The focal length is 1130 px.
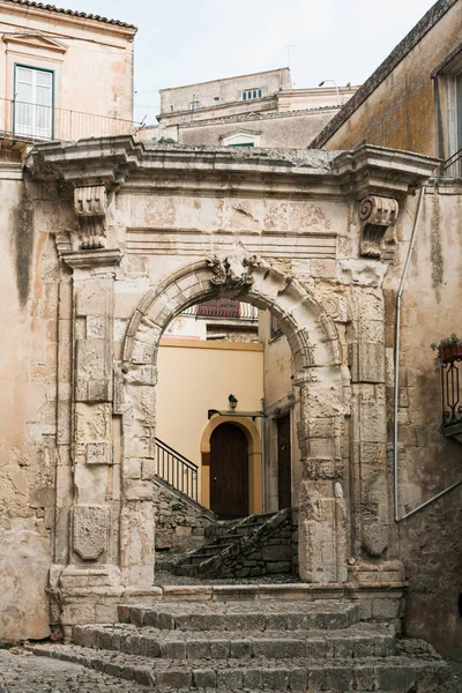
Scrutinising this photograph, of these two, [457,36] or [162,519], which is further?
[162,519]

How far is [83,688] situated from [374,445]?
407cm

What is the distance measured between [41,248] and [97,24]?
11.2 m

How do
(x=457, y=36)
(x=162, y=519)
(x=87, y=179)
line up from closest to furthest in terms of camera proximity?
(x=87, y=179)
(x=457, y=36)
(x=162, y=519)

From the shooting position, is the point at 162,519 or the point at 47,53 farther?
the point at 47,53

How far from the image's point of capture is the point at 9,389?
35.5ft

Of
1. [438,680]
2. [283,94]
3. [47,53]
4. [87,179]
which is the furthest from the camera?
[283,94]

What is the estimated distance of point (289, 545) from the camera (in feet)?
47.9

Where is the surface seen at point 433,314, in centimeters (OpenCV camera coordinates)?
(208, -33, 1156)

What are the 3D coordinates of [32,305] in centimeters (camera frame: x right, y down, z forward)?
(-193, -40, 1100)

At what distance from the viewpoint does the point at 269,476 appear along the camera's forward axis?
19.7 meters

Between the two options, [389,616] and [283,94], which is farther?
[283,94]

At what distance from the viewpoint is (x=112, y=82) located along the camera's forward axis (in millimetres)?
21000

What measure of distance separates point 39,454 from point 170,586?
5.78 feet

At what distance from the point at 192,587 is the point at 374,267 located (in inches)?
144

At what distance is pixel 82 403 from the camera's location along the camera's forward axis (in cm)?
1075

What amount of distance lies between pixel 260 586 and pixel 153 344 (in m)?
2.53

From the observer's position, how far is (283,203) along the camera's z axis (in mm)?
11398

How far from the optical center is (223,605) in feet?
33.7

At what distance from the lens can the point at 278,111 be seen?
32.5 m

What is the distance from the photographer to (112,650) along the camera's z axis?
31.3 ft

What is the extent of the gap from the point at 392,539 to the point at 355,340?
2000mm

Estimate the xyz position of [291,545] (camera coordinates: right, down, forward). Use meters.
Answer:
(0.78, 2.57, 14.58)
